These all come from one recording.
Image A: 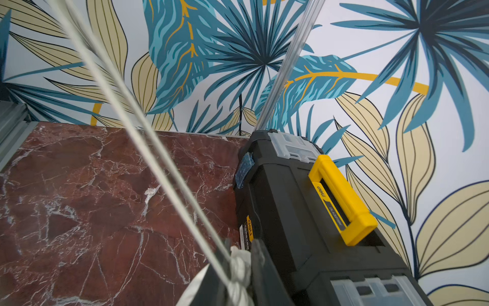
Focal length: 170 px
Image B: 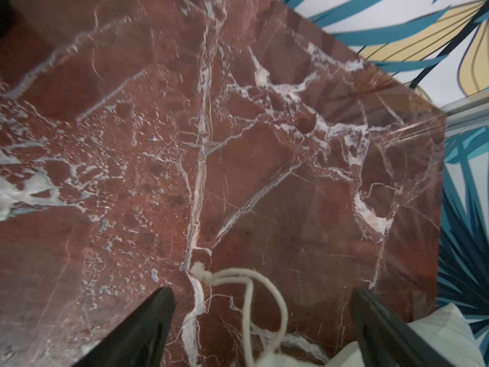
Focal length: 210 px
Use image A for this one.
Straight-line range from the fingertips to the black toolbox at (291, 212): 6.9 inches.
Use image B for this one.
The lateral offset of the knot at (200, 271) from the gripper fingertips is 2.1 inches to the left.
